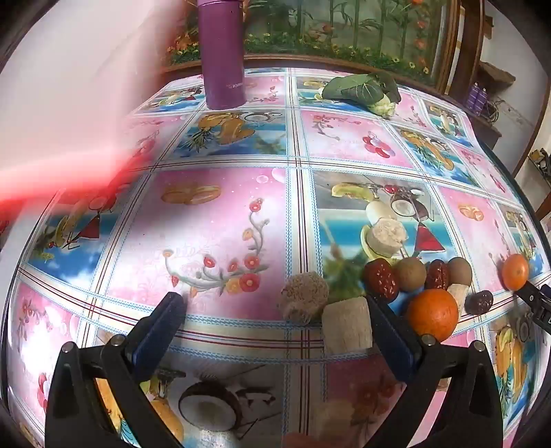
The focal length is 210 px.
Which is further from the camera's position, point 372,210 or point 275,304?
point 372,210

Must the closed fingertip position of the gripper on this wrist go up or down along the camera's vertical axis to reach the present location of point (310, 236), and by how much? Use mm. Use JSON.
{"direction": "up", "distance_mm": 32}

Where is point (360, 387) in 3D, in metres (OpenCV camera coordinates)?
(0.045, 0.080, 0.082)

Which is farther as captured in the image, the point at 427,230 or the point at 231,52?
the point at 231,52

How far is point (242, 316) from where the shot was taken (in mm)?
108

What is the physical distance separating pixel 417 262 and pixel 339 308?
0.199ft

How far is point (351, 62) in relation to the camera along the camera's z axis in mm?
803

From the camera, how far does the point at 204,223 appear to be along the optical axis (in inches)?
5.66

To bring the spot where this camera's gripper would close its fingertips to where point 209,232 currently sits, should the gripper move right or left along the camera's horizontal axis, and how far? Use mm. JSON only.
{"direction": "left", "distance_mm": 43}

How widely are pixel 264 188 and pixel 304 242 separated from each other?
0.06 metres

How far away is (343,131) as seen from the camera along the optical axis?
228 mm

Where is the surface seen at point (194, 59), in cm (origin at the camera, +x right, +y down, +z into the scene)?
(-43.2, -95.5, 81.4)

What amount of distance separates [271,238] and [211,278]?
1.80 inches

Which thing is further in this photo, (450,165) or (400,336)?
(450,165)

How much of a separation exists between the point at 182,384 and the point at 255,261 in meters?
0.09

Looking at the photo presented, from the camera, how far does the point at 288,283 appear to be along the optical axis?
0.330 feet

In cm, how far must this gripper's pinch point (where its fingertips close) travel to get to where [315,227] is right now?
4.9

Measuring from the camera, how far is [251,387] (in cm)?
8.5

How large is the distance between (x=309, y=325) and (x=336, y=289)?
0.088ft

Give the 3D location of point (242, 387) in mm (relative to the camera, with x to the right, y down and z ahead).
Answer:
(-15, 76, 84)

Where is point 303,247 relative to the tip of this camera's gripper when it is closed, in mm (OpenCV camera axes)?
(19, -25, 3)

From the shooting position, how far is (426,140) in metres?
0.25

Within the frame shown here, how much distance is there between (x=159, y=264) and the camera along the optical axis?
0.12 metres

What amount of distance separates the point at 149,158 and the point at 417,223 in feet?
0.89

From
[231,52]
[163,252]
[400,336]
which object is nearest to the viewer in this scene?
[400,336]

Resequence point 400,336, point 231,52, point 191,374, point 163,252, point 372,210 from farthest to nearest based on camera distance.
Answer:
point 231,52
point 372,210
point 163,252
point 191,374
point 400,336

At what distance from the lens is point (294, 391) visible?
0.273ft
